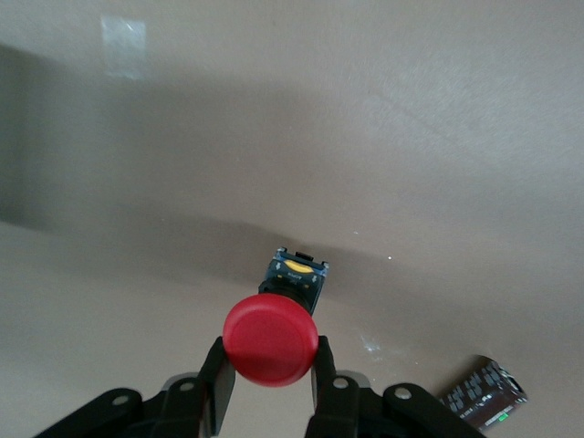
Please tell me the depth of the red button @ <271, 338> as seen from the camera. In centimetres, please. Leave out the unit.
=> 13.9
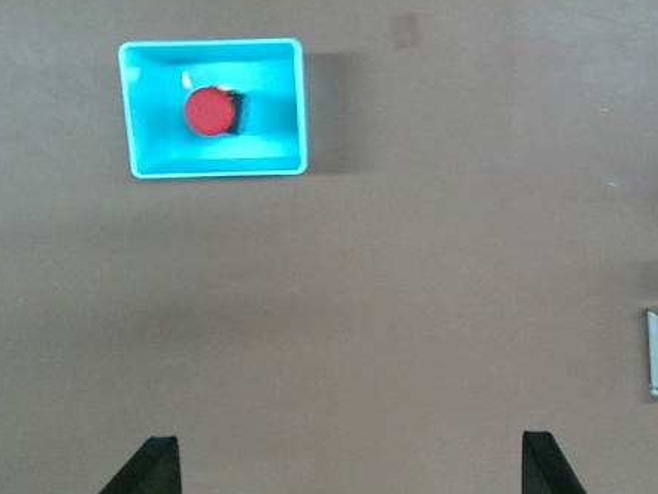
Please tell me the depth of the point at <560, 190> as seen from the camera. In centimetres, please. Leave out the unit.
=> 53.7
